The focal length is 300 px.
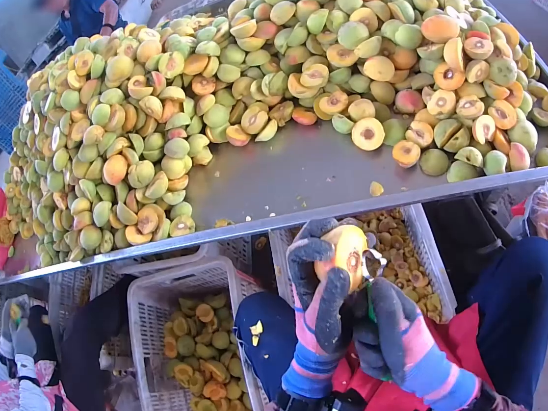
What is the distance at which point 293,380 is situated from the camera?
0.282 m

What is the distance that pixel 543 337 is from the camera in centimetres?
28.0

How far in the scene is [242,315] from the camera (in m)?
0.568

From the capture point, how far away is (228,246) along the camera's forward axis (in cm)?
86.4

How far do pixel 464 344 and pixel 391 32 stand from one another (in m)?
0.612

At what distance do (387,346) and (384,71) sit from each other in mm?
504

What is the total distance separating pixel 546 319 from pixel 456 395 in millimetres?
246

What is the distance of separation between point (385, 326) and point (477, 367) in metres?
0.257

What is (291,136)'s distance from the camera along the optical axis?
0.663m

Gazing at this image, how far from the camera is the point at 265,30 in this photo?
0.614 meters

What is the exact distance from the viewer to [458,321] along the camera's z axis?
450 mm

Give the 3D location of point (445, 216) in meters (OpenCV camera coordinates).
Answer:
(0.454, 0.025, 0.715)

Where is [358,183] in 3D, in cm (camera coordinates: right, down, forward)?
(15.9, -4.3, 55.1)

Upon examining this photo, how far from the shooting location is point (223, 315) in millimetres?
882

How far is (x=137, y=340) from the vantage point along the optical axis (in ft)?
2.389

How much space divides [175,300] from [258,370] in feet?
1.647

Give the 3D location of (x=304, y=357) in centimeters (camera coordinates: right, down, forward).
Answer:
(2.4, 15.3, 27.6)

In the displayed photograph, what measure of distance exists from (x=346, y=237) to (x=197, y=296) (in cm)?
81.9
